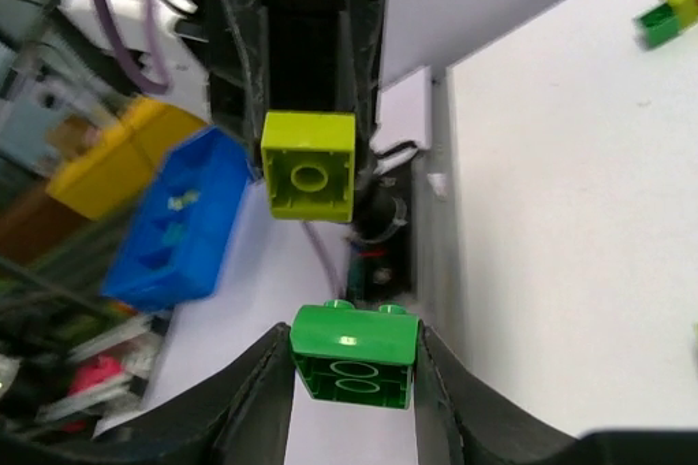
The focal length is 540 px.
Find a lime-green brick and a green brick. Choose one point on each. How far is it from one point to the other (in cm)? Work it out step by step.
Lime-green brick: at (306, 149), depth ≈ 18.3 cm
Green brick: at (659, 26), depth ≈ 53.1 cm
Difference in the image plane ≈ 36.9 cm
Depth difference = 53.1 - 18.3 = 34.8 cm
Distance = √(difference in the image plane² + depth difference²) = √(36.9² + 34.8²) = 50.7 cm
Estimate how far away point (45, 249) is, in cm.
411.5
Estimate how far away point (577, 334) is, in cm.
43.7
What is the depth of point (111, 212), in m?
3.884
